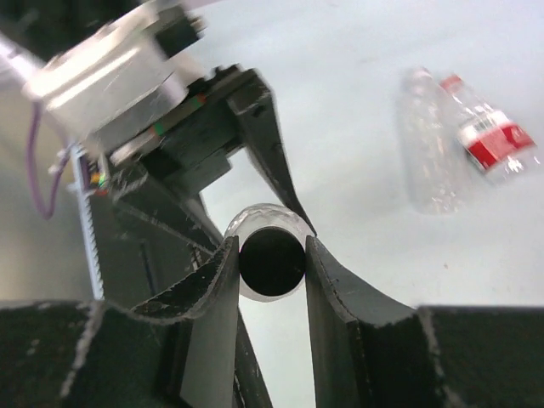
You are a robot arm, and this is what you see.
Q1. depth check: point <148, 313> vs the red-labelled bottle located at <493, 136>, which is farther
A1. the red-labelled bottle located at <493, 136>

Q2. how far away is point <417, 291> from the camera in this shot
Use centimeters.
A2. 38.2 cm

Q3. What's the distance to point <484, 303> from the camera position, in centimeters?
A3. 37.1 cm

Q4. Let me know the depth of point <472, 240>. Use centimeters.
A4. 39.9 cm

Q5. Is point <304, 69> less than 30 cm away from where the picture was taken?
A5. no

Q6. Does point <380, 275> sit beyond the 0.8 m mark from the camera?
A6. no

